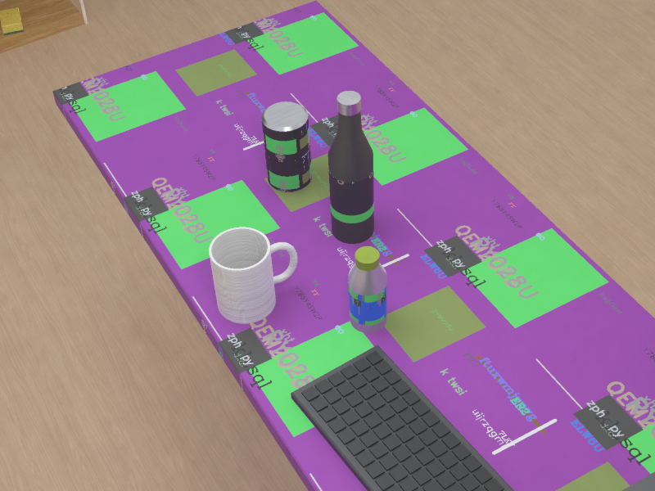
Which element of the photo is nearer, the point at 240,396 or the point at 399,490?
the point at 399,490

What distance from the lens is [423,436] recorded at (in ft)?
4.140

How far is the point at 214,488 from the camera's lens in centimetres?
208.3

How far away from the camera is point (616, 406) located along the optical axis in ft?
4.273

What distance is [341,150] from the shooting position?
1.408 m

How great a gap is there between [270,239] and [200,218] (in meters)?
0.113

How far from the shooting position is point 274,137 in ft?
4.985

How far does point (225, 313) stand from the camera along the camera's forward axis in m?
1.418

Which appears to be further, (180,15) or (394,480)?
(180,15)

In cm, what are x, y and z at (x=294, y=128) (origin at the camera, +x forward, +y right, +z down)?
(151.0, -4.6, -16.3)

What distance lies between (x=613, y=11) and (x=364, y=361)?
2159 mm

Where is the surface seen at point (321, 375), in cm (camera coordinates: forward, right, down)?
(135.3, -0.8, 16.2)

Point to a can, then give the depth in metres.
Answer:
(286,146), 1.528 metres

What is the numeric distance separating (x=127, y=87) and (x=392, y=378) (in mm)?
753

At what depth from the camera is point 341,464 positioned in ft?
4.131

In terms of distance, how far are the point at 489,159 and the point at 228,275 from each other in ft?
4.907

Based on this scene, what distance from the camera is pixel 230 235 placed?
140.3 cm

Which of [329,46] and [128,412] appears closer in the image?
[329,46]
